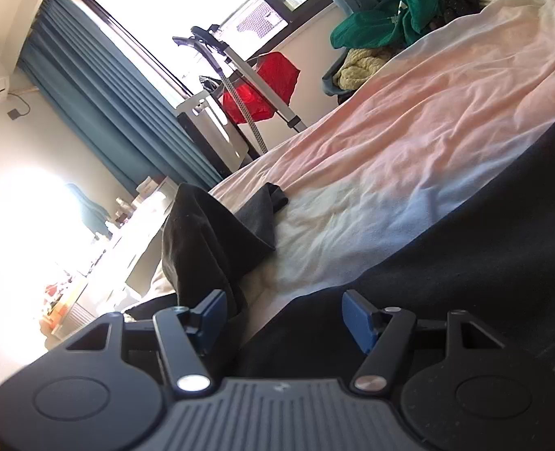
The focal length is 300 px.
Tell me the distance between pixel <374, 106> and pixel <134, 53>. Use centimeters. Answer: 180.0 cm
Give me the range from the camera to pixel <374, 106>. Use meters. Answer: 0.437 m
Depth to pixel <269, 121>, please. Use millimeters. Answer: 1619 mm
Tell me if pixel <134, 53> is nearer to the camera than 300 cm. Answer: yes
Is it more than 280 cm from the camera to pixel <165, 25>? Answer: no
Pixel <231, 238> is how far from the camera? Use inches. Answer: 13.5 in
